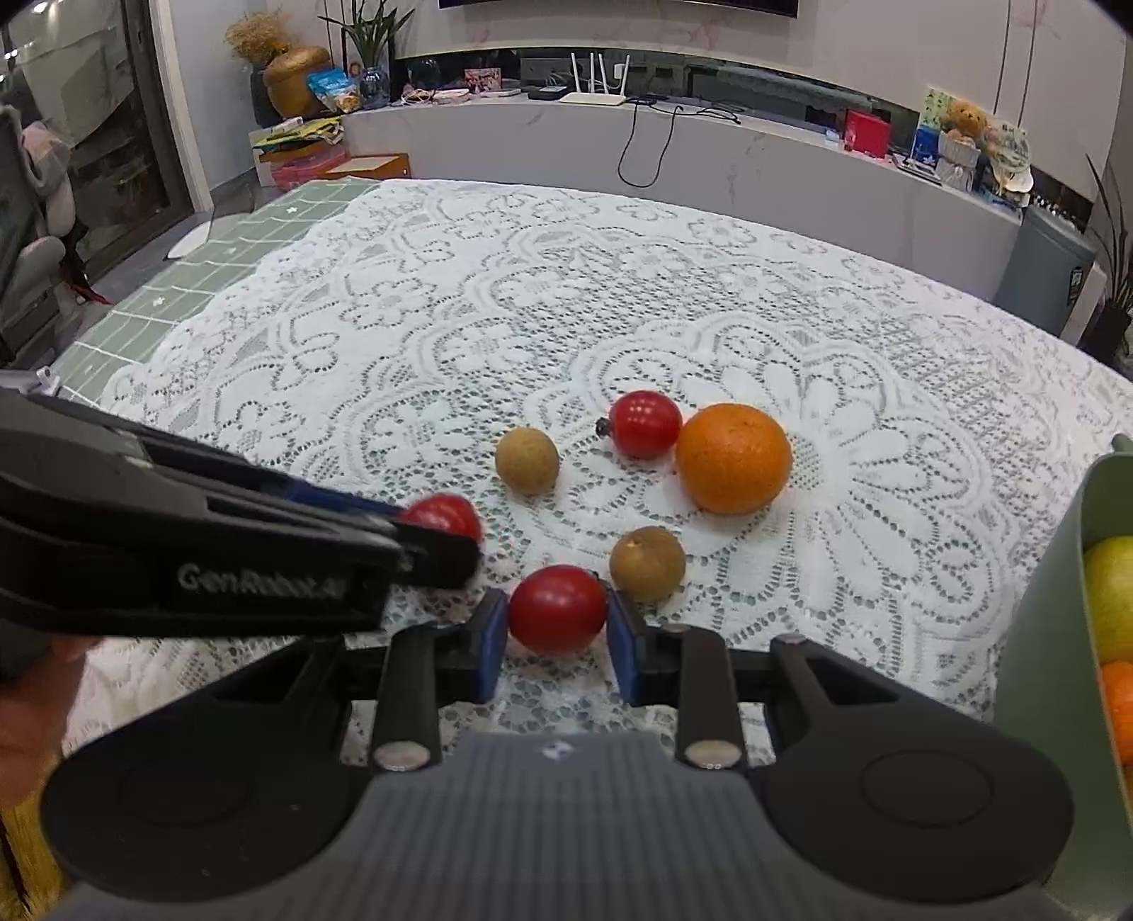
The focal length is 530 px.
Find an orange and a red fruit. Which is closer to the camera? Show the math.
Orange: at (733, 452), depth ~ 19.4 cm
Red fruit: at (556, 612), depth ~ 14.2 cm
Comparison: 14.2 < 19.4
Answer: red fruit
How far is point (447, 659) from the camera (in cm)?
9.8
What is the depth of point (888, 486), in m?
0.22
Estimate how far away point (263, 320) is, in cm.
33.1
